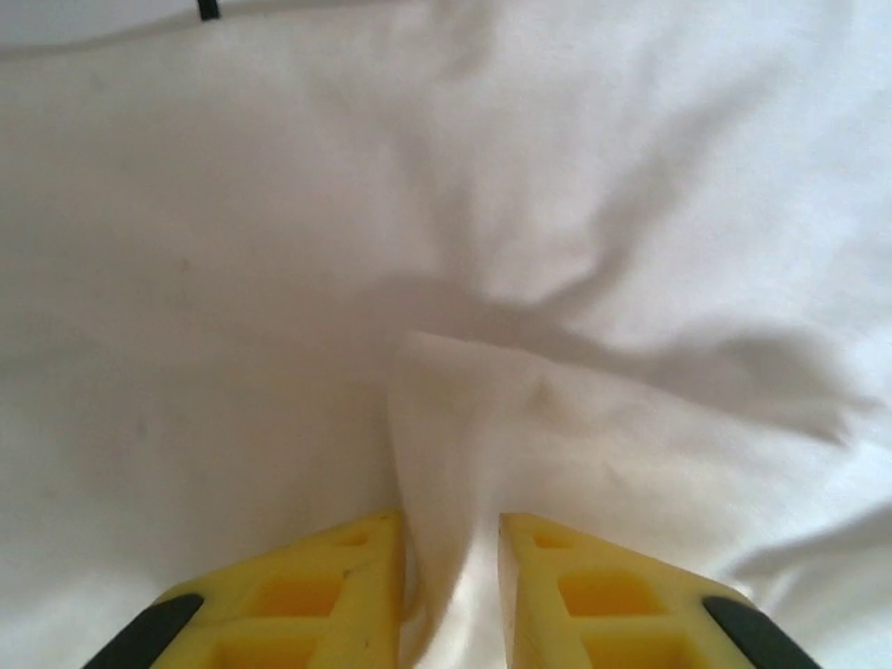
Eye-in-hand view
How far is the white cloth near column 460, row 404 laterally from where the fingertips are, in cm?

0.2 cm to the right

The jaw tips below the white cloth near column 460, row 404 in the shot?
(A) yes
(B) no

A

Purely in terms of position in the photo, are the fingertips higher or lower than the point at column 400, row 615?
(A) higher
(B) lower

A

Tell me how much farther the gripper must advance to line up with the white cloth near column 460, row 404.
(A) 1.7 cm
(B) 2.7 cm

B

